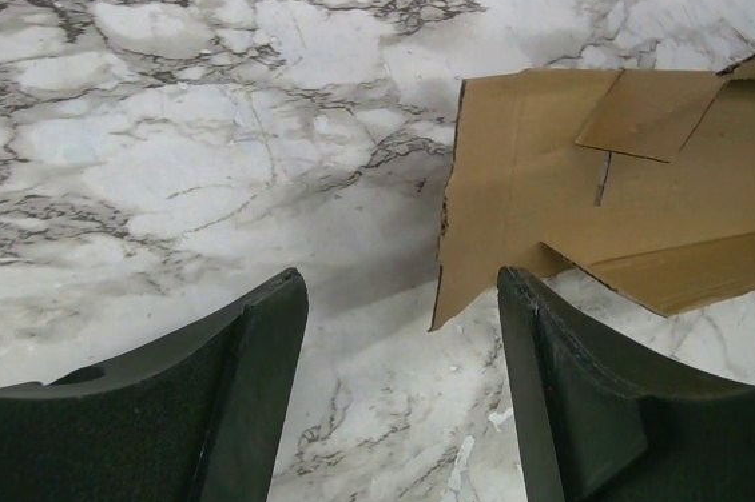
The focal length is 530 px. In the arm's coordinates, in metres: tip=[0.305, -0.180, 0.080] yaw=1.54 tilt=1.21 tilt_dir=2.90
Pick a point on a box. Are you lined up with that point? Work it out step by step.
Box: at (694, 188)
Where the gripper would land, going straight down: (325, 305)
Gap right in the image ~ 0.177 m
Gap up in the image ~ 0.062 m
Image right, in the arm's axes = (cos(yaw), sin(yaw)) = (cos(1.54), sin(1.54)) = (0.031, 1.000)
Image up, in the arm's axes = (-sin(yaw), cos(yaw)) = (-1.000, 0.031)
Move = gap right * image right + gap up * image up = 0.177 * (0.031, 1.000) + 0.062 * (-1.000, 0.031) = (-0.057, 0.179) m
New position = tip + move = (0.305, -0.180) + (-0.057, 0.179) = (0.248, -0.001) m
Distance to move = sqrt((-0.057)**2 + 0.179**2) = 0.188 m
Lined up (within 0.02 m)? 0.188 >= 0.02, so no
